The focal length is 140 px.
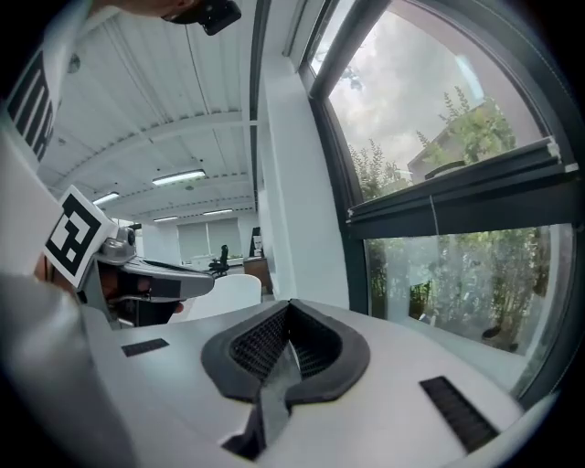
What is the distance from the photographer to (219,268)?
4.022 m

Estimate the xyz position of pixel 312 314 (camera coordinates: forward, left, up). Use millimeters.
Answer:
(83, -14, -54)

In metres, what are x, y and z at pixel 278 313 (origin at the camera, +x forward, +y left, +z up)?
(0.092, 0.009, -0.058)

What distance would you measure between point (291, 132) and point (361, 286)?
0.815 meters

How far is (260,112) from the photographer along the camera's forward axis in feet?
4.497

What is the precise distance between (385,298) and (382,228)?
38.7 centimetres

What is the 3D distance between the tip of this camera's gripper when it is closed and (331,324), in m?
0.048

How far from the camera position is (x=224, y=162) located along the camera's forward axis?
8.806ft

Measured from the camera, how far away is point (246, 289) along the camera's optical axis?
139.2 centimetres

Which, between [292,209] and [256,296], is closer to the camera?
[292,209]

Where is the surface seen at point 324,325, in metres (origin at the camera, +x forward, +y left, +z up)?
(0.071, -0.019, -0.054)

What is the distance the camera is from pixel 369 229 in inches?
18.70

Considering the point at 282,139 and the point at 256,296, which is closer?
the point at 282,139

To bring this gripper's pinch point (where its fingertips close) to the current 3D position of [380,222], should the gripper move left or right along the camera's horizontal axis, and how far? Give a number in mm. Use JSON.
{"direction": "right", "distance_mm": 310}

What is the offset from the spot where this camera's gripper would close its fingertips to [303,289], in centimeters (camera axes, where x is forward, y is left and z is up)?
(43.0, -5.7, -17.7)

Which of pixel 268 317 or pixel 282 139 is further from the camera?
pixel 282 139

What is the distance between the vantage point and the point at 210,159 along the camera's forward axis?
2456 millimetres

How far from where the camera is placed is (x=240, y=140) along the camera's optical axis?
6.959 ft

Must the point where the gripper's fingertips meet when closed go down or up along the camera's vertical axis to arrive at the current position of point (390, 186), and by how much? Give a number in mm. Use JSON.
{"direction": "up", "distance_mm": 220}

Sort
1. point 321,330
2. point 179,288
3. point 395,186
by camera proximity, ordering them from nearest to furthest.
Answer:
point 321,330 < point 179,288 < point 395,186

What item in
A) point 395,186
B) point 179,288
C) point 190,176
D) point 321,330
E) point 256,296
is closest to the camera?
point 321,330

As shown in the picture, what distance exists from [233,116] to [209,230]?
151.97 inches

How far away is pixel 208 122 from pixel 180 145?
91.2 centimetres

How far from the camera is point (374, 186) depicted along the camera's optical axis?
1.626 ft

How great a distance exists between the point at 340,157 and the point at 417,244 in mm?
481

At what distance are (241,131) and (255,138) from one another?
26.0cm

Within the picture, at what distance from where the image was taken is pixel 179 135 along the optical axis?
1589 mm
